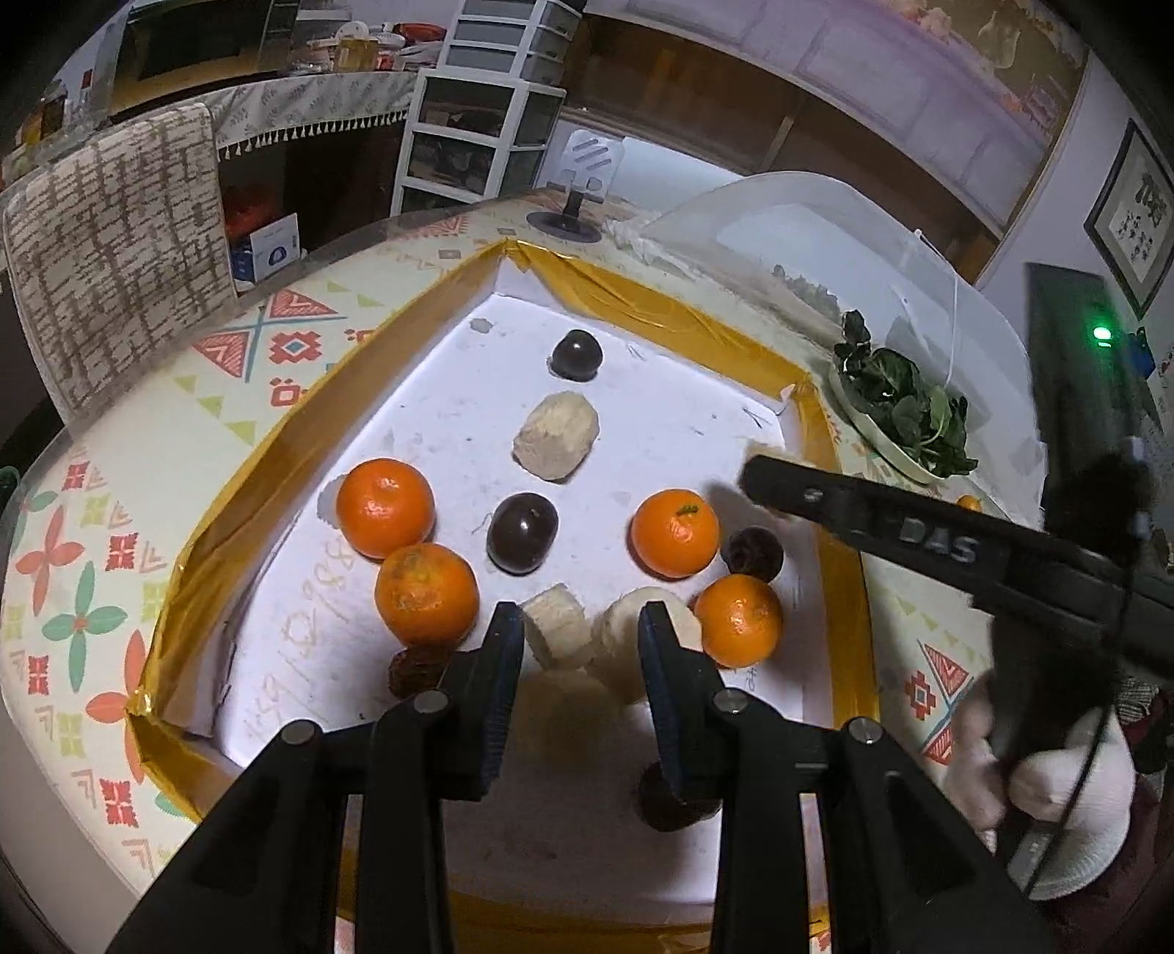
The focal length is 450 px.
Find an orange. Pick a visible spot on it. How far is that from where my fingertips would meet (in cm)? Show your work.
Where the fingertips would meet: at (582, 615), depth ≈ 13.1 cm
Orange: at (674, 534), depth ≈ 16.8 cm
Ahead = object depth − fingertip depth = 16.8 − 13.1 = 3.7 cm
Right of the fingertips ≈ 3.5 cm
Down from the fingertips ≈ -2.1 cm
Straight-line distance = √(ahead² + right² + down²) = √(3.7² + 3.5² + (-2.1)²) = 5.5 cm
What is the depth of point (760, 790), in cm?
5.2
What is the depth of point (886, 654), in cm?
20.6
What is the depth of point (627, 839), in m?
0.12
